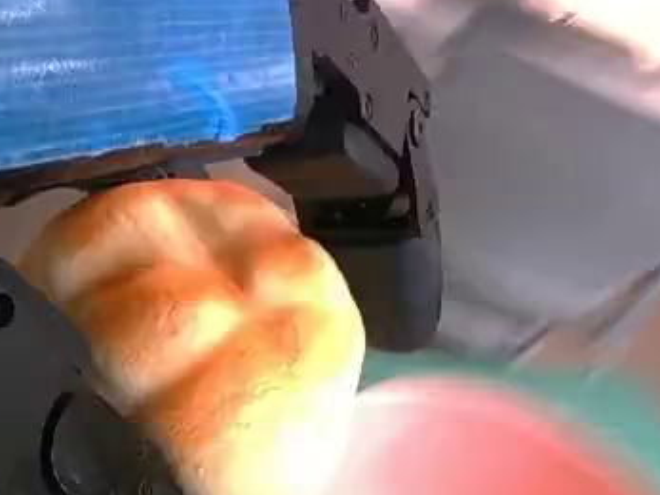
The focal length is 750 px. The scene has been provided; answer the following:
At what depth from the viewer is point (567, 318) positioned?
108.5cm

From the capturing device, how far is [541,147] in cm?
93.9

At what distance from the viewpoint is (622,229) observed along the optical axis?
97.0 cm

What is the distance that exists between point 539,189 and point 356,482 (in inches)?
27.87

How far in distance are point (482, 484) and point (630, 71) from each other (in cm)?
80.8

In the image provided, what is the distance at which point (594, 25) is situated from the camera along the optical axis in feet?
3.831

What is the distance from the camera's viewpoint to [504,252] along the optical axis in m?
1.034

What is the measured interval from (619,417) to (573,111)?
0.469 meters

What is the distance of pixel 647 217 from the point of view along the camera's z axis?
3.128ft

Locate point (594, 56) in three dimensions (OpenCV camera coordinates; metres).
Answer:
(0.352, -0.255, 1.004)

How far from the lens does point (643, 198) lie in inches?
37.15

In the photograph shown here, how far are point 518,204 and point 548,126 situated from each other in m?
0.114

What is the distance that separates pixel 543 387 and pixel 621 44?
0.777 metres

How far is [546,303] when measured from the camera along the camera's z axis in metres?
1.064

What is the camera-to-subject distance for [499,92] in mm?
911

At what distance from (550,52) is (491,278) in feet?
1.045

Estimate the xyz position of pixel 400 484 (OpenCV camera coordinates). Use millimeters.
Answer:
(33, 111, 350)

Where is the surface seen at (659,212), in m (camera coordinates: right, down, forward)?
(0.412, -0.044, 0.947)
